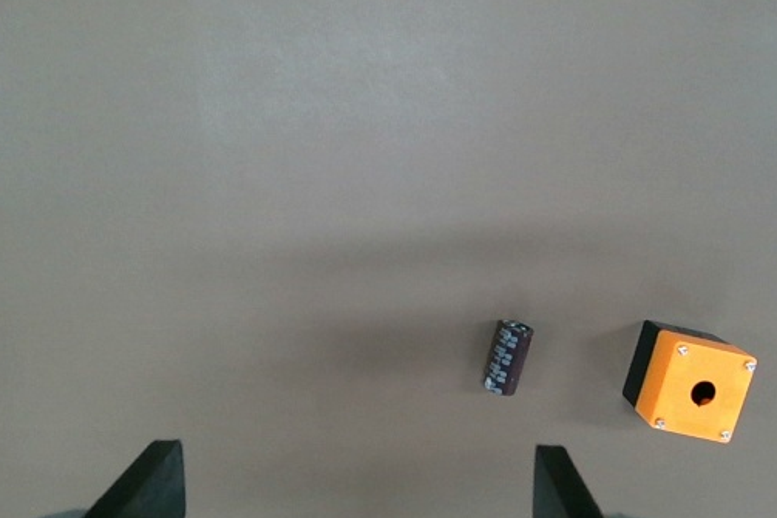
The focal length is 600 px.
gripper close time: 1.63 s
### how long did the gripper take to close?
1.63 s

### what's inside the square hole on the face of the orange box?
The hole is round, not square

### If the gripper moves 8.7 inches in the direction it points, is it still short of the orange box at <689, 385>, or not?
Yes

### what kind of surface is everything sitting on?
A plain greyish flat surface

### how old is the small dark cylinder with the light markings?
Can't tell from a photo

### In image terms, is the orange box at <689, 385> left of the end effector?
No

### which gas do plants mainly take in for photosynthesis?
Carbon dioxide

